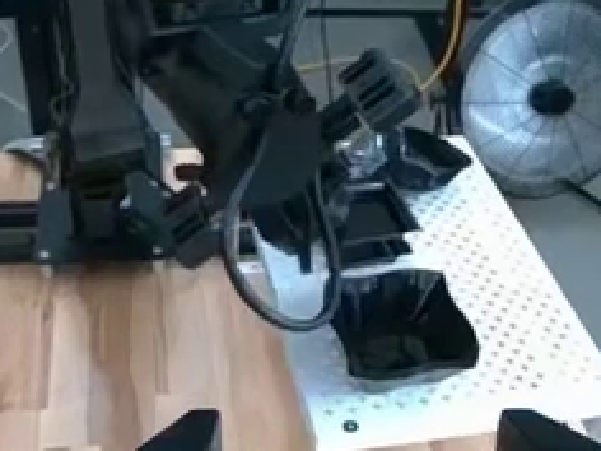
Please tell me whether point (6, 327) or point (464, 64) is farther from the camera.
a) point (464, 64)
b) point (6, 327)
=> a
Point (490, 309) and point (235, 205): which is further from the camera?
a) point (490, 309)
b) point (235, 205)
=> a
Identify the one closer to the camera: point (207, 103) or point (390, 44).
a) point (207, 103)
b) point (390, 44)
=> a
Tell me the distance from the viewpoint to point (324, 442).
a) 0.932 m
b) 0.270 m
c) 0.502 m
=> c
